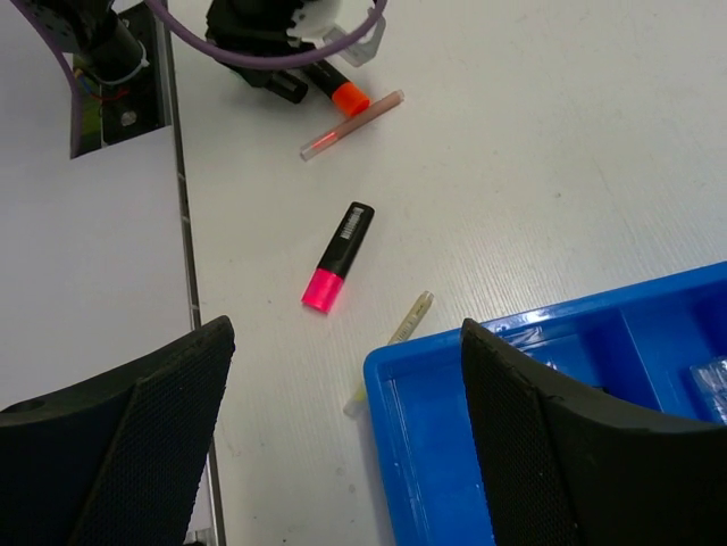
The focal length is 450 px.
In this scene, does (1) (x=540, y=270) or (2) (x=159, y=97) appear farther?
(2) (x=159, y=97)

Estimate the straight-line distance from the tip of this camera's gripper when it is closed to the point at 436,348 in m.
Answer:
0.15

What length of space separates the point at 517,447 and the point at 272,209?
1.237 ft

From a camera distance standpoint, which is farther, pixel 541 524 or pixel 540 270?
pixel 540 270

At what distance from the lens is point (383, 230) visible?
408 mm

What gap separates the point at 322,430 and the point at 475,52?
1.302 feet

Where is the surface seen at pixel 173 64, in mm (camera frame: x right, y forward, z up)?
(-229, 529, 258)

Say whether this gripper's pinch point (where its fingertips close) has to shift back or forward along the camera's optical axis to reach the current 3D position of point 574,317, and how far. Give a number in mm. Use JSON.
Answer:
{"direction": "forward", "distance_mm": 134}

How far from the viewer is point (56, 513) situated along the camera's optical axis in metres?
0.07

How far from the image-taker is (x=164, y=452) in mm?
98

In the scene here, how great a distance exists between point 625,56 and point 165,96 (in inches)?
19.21

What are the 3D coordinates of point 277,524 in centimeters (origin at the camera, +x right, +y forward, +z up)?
(-6.7, 34.2, -18.9)

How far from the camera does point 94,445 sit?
7.3 centimetres

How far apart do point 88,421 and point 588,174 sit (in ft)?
1.37

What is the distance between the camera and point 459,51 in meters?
0.46

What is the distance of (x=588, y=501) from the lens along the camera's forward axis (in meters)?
0.07

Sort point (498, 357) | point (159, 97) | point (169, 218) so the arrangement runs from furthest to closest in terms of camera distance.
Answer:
point (159, 97), point (169, 218), point (498, 357)

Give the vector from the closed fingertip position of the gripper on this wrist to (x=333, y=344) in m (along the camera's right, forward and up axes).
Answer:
(-0.020, 0.232, -0.038)

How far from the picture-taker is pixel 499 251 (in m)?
0.38

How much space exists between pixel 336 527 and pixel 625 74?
474 millimetres

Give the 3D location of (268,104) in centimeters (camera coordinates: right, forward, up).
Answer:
(-10.3, 48.0, 19.0)

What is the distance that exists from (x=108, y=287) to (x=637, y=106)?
53.3cm

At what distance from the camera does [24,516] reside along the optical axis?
62 millimetres

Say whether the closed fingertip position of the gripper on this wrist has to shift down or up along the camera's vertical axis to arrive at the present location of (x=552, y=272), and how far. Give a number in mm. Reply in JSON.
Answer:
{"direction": "up", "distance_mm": 23}

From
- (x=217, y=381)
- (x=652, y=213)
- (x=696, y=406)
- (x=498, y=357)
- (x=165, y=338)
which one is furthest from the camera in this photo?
(x=165, y=338)

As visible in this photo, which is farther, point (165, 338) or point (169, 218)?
point (169, 218)

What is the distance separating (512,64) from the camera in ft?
1.45
